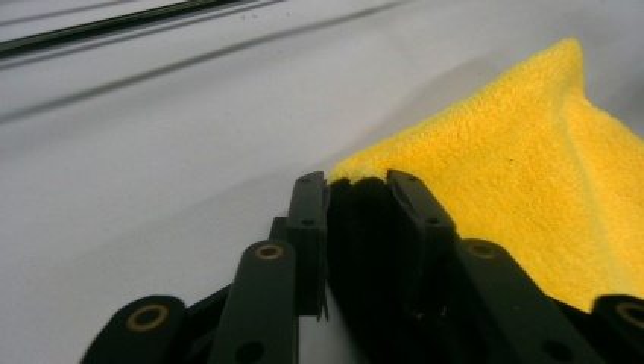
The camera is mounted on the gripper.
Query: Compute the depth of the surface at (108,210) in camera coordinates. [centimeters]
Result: The surface at (108,210) sits about 9.6 cm away.
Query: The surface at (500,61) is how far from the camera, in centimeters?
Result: I'd say 17.3 cm.
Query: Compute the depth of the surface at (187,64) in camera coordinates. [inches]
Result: 4.9 in.
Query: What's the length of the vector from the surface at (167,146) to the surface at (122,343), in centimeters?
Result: Around 7.2 cm, point to point.
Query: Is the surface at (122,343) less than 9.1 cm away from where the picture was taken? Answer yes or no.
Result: Yes.
